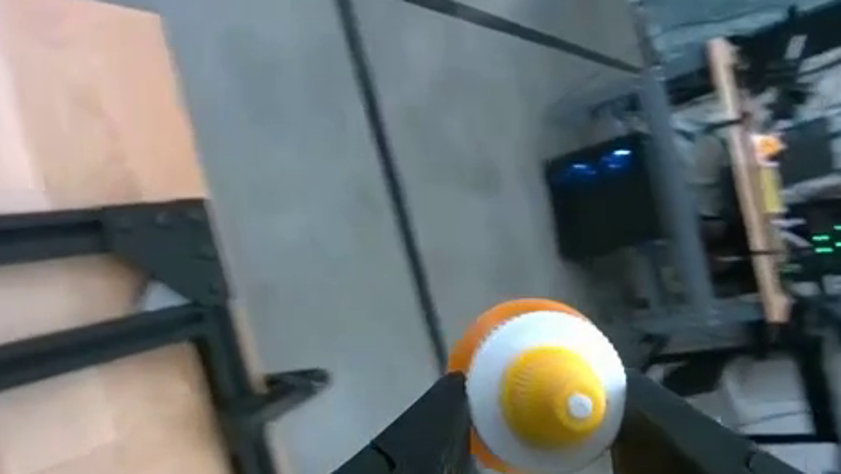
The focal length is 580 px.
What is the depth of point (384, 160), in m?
1.85
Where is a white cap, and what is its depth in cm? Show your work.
Pixel: (499, 437)
Edge pixels: (518, 300), (565, 473)
Size in pixels = √((565 − 518)² + (473 − 300)²) = 179 px
Physical size ≈ 3.2 cm
Distance from the camera = focal length × physical size ÷ size in pixels = 580 × 3.2 ÷ 179 = 10.4 cm
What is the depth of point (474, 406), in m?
0.10
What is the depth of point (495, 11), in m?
2.69
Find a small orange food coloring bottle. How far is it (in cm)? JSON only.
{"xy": [538, 388], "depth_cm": 9.2}
